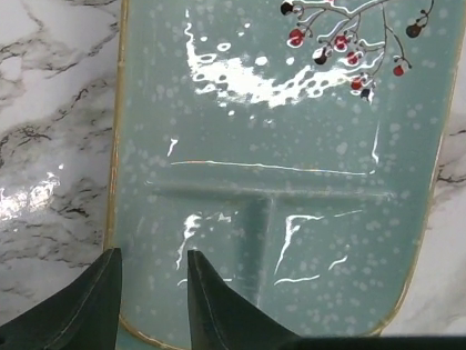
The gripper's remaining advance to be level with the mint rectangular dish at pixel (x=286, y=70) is 7.7 cm.
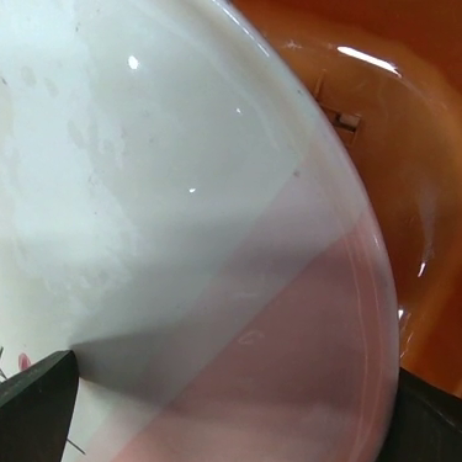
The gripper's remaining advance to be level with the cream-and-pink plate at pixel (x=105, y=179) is 1.8 cm.
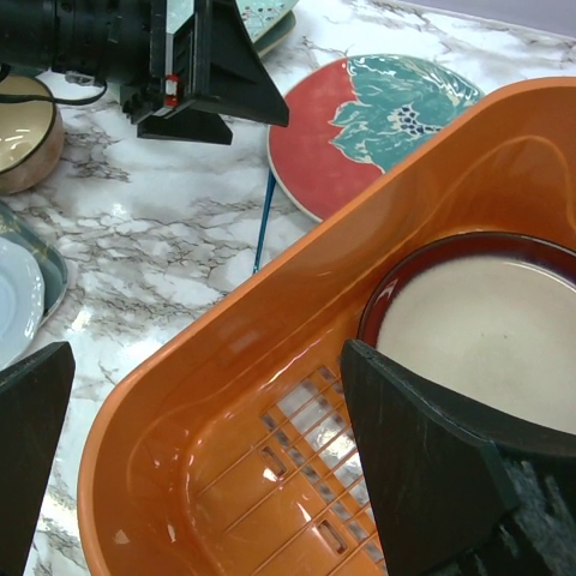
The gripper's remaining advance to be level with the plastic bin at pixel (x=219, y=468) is 4.4 cm.
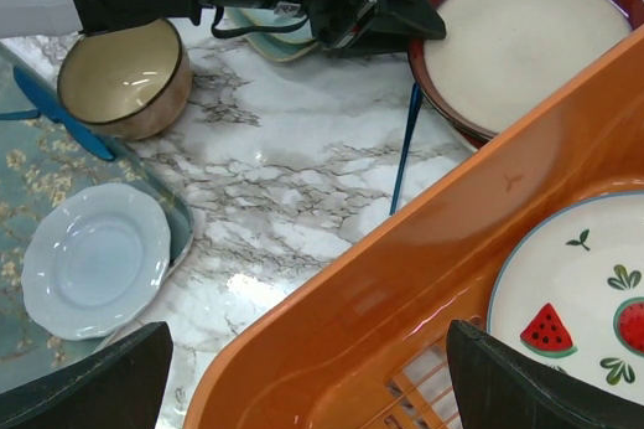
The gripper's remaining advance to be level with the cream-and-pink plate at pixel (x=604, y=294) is 11.6 cm.
